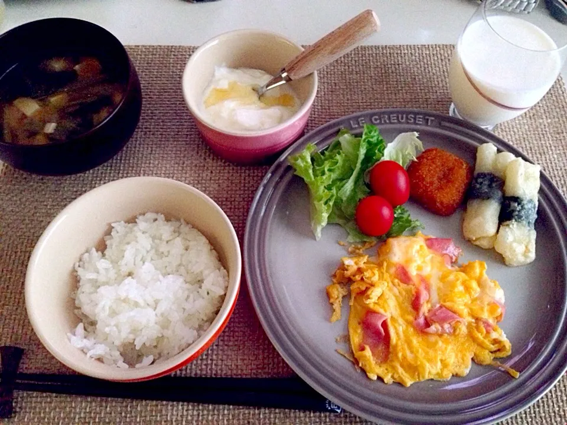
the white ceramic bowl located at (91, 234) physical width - 0.123 metres
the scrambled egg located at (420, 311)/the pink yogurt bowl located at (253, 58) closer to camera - The scrambled egg
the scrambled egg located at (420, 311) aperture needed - 0.109 metres
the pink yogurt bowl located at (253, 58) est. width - 0.087 metres
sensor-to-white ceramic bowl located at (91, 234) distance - 0.429 metres
